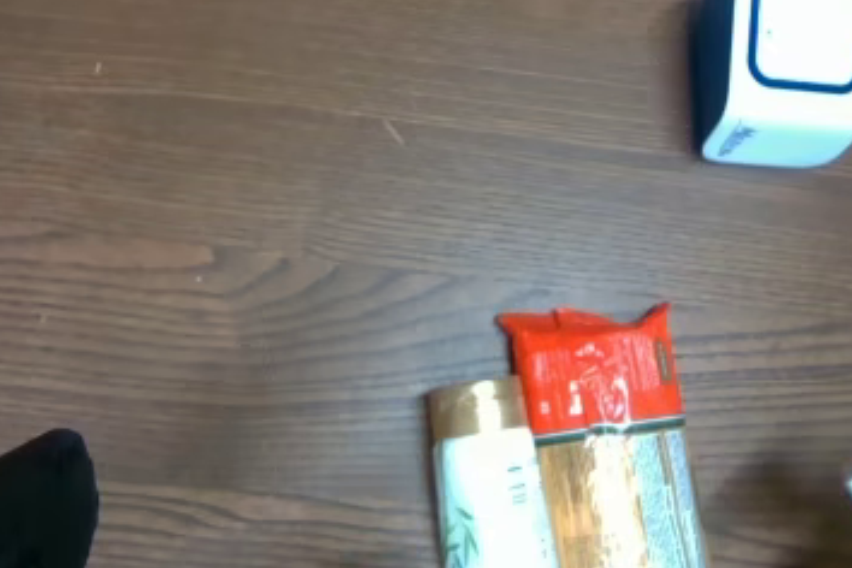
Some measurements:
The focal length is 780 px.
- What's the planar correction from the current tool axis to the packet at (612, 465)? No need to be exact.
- Move 6 centimetres right and 22 centimetres down.
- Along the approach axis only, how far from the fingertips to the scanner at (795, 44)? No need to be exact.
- Still 37 centimetres.
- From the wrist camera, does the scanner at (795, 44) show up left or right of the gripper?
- For the scanner at (795, 44), it's right.
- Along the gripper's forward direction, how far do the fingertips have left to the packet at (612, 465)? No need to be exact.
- 22 centimetres from the fingertips.
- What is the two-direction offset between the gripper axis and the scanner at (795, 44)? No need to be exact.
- Move 17 centimetres right and 4 centimetres down.
